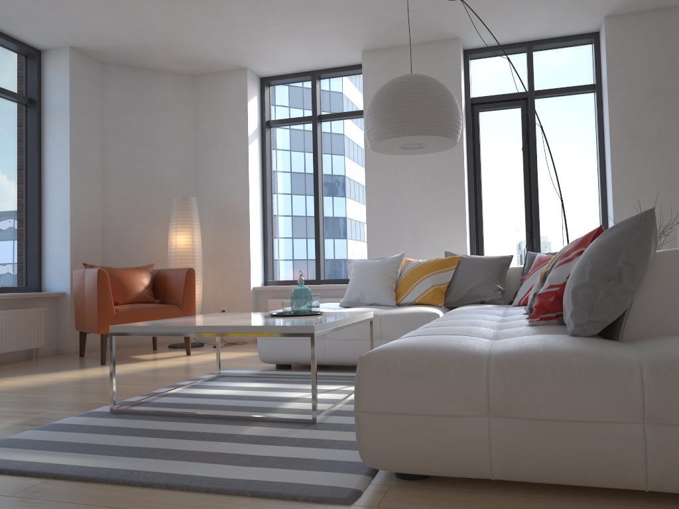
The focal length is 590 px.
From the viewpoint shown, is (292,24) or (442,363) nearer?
(442,363)

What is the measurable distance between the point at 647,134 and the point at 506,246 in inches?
64.1

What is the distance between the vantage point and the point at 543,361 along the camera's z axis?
1.71 m

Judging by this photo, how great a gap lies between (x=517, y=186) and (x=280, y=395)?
12.4 ft

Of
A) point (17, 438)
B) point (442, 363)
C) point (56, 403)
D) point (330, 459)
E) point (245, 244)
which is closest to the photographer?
point (442, 363)

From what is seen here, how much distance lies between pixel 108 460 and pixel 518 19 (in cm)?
504

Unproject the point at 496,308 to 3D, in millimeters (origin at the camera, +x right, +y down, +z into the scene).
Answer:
(1057, 363, 3947)

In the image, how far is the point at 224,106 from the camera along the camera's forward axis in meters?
6.51

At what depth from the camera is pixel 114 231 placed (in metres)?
6.16

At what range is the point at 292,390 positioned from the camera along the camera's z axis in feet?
11.2

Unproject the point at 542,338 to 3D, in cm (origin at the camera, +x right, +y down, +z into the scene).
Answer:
(66, 27, 190)

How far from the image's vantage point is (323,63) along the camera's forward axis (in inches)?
251

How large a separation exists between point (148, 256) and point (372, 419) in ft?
16.4

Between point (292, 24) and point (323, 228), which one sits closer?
point (292, 24)

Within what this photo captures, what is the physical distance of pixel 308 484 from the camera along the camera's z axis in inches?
71.7

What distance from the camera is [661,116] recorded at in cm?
522

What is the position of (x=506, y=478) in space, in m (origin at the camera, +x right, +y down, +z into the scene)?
(0.49, 0.66, 1.73)

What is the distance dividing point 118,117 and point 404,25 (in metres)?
3.12

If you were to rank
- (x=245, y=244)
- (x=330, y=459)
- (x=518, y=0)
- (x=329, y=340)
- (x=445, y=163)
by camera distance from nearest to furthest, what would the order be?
(x=330, y=459) < (x=329, y=340) < (x=518, y=0) < (x=445, y=163) < (x=245, y=244)

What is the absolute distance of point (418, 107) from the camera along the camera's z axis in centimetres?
335

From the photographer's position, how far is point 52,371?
4.51m

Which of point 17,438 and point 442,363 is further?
point 17,438

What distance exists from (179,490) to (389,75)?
16.3ft
